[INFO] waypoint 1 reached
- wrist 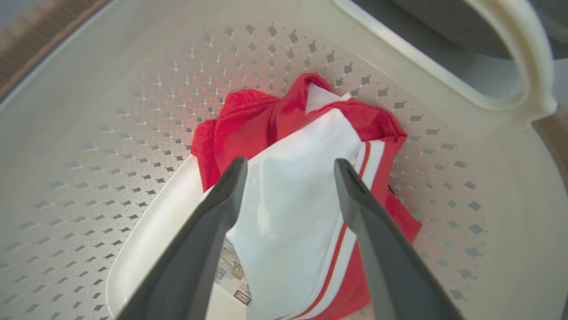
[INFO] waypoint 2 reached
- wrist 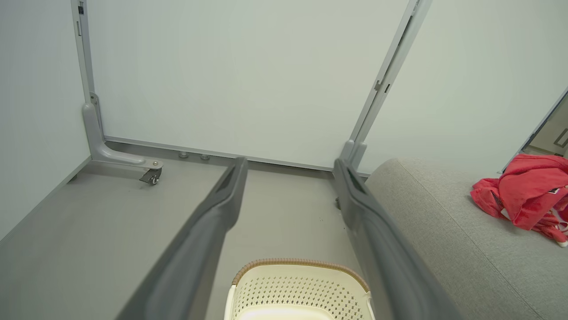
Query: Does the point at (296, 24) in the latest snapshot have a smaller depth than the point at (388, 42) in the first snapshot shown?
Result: no
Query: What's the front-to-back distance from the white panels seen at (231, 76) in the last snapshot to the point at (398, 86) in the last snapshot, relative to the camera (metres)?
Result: 0.111 m
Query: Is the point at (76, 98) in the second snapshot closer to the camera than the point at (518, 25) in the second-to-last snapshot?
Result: no
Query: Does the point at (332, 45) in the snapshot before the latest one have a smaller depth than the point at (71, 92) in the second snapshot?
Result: yes
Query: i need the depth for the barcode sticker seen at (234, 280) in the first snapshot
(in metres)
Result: 0.207 m
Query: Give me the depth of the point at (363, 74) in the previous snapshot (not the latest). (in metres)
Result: 0.128 m
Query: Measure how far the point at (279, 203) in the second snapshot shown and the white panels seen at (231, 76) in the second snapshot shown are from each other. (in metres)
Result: 0.485 m
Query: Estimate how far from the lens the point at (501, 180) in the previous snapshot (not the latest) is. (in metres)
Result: 0.115 m
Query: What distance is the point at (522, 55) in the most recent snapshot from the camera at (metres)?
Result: 0.847 m
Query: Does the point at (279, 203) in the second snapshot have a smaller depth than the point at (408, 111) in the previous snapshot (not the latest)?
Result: no
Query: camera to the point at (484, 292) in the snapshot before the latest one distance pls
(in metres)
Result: 0.118 m
